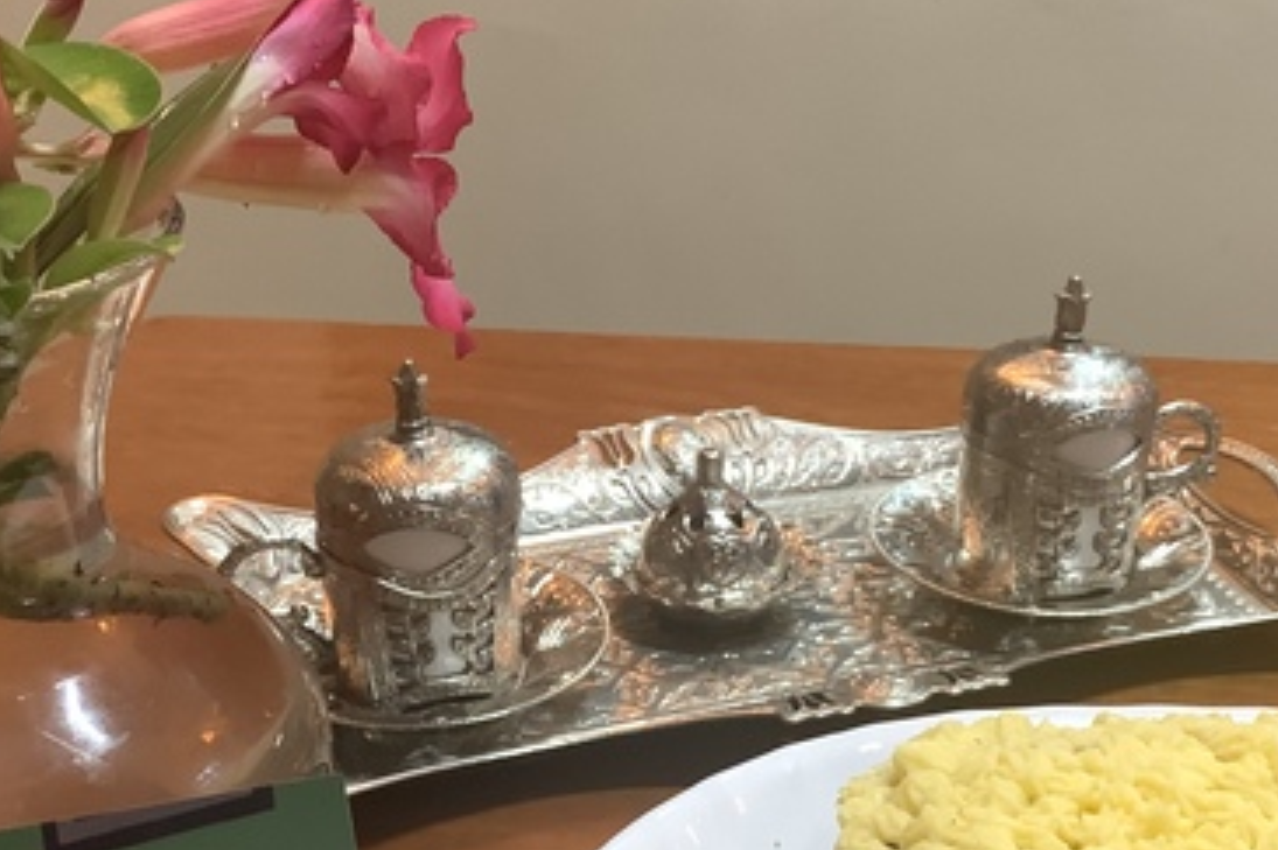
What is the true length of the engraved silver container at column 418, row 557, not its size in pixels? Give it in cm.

Maybe 8.5 centimetres.

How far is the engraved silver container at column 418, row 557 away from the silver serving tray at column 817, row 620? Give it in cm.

14.1 centimetres

